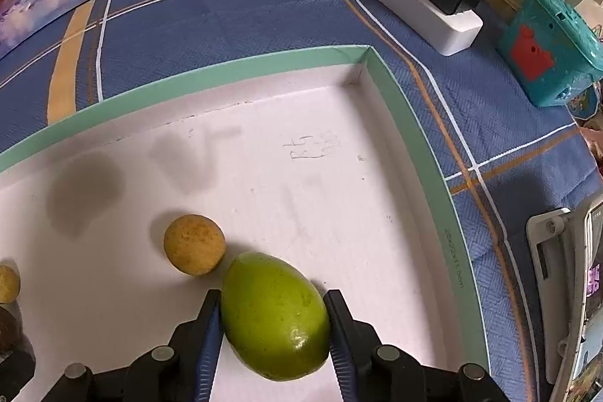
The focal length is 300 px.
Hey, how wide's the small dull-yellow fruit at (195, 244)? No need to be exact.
26 millimetres
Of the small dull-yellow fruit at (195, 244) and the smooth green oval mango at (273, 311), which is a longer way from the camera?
The small dull-yellow fruit
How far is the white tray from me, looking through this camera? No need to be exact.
145 millimetres
